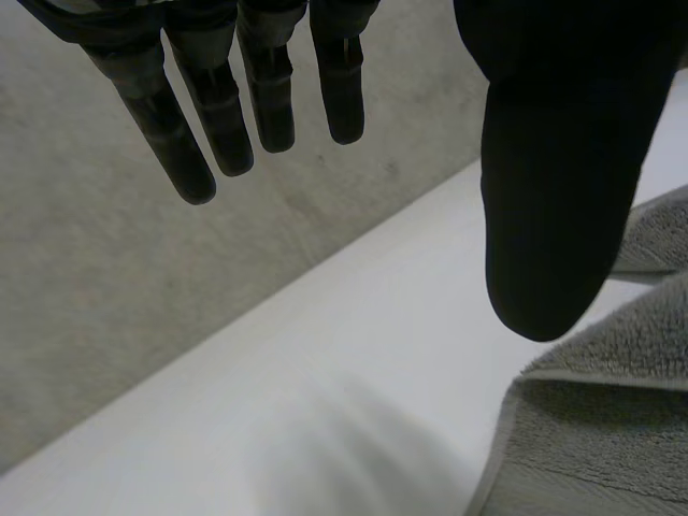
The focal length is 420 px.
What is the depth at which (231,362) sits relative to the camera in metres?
0.52

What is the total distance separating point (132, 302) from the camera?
0.60 meters

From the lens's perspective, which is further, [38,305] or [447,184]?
[447,184]

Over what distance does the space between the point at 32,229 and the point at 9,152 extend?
0.329 feet

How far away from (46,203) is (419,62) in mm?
639

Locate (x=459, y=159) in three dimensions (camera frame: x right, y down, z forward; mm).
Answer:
(222, -198, 818)

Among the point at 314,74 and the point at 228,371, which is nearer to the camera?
the point at 228,371

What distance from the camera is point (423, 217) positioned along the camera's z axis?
679 millimetres

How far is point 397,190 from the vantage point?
2.517 ft

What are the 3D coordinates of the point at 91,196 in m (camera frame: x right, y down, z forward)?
(-0.346, -0.090, 0.573)

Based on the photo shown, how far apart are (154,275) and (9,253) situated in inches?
6.90

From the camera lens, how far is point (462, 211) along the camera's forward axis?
62.4 centimetres

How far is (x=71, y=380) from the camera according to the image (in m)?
0.58

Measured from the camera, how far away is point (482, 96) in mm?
828

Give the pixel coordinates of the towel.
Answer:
(581, 431)

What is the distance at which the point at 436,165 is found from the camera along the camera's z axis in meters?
0.80

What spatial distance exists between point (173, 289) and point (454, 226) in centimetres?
41.9
